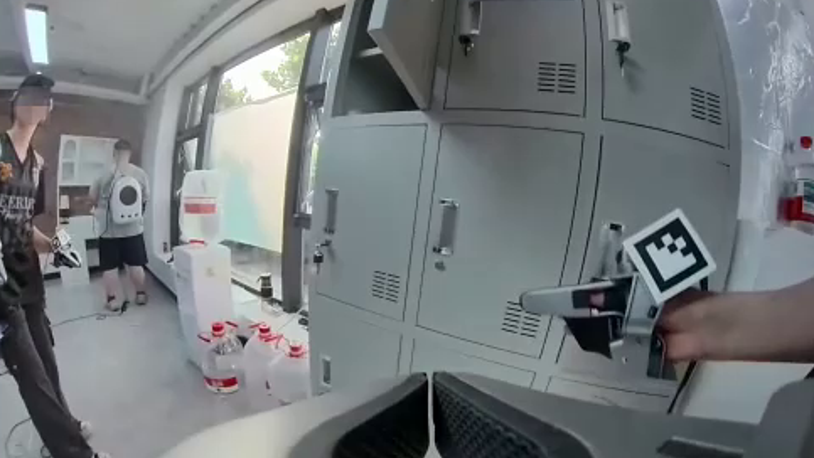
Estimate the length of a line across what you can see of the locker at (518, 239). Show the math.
Actual size ≈ 25.5 cm
Opposite edges: (430, 227), (567, 246)
Size in the image = √((567 − 430)² + (246 − 227)²) = 138 px
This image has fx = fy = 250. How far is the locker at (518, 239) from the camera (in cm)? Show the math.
Depth = focal length × actual size ÷ size in the image = 250 × 25.5 ÷ 138 = 46.2 cm
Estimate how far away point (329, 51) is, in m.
1.462
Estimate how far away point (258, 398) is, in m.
1.135
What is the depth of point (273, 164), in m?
1.734
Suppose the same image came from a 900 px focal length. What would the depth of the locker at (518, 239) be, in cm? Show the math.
Depth = focal length × actual size ÷ size in the image = 900 × 25.5 ÷ 138 = 166.3 cm
